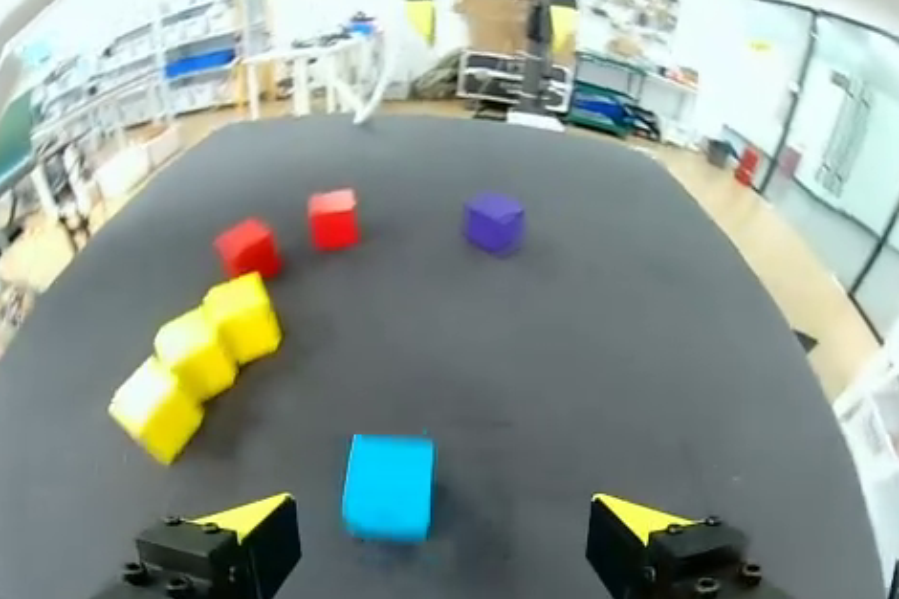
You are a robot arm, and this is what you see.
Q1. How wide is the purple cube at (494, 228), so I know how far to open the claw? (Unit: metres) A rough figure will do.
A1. 0.04

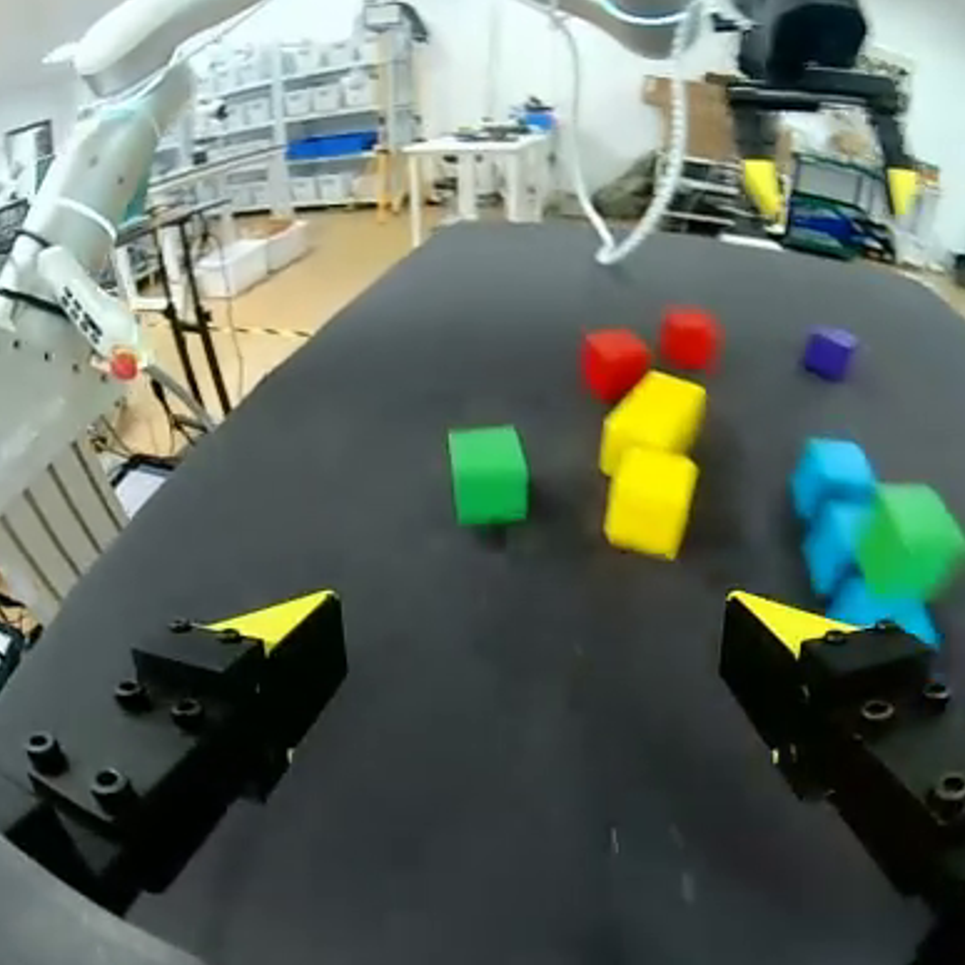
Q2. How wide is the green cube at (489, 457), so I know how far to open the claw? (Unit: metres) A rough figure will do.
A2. 0.03

